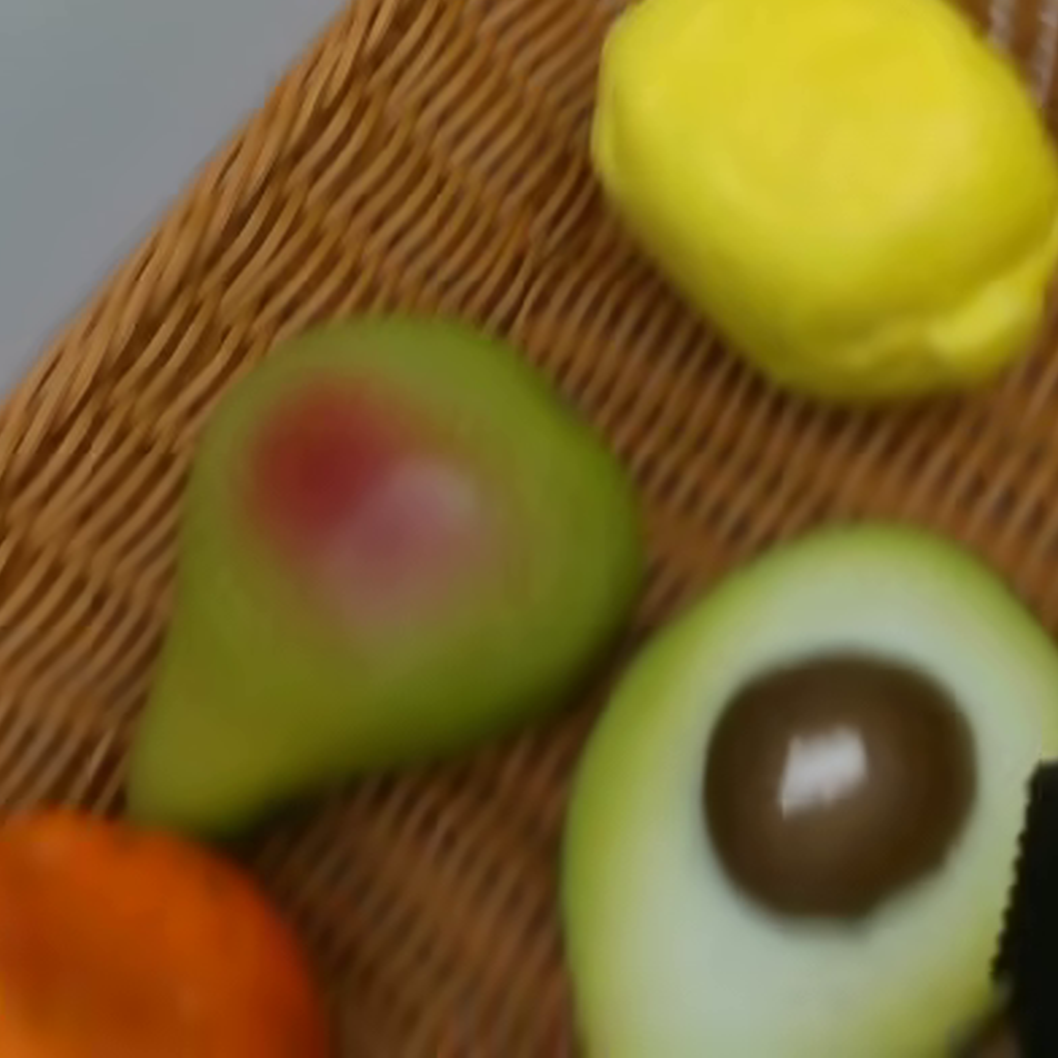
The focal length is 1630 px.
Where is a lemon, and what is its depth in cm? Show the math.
Pixel: (829, 165)
Edge pixels: (695, 306), (977, 35)
Size in the image = √((977 - 695)² + (306 - 35)²) = 391 px
Physical size ≈ 5.4 cm
Depth = focal length · physical size / size in the image = 1630 · 5.4 / 391 = 22.5 cm
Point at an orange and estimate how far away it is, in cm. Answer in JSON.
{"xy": [128, 951], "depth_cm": 21.1}
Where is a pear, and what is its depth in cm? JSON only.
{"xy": [387, 557], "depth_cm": 20.9}
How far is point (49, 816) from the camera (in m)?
0.232
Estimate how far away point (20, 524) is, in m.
0.249
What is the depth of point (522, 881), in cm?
24.7
